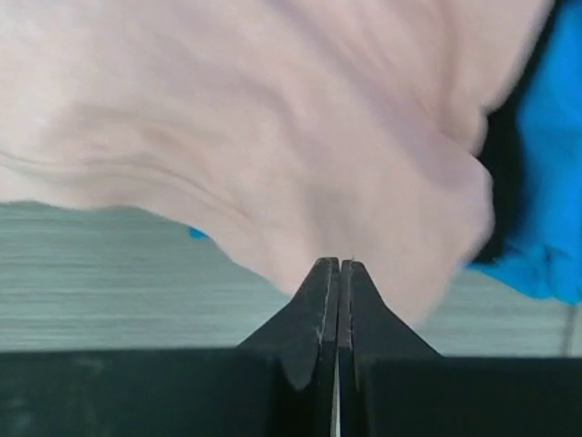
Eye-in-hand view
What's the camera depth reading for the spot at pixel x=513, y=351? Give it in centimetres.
27.9cm

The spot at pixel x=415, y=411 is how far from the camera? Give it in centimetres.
3.2cm

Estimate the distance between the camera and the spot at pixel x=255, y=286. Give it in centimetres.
29.0cm

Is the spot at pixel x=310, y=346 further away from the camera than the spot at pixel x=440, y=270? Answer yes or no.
no

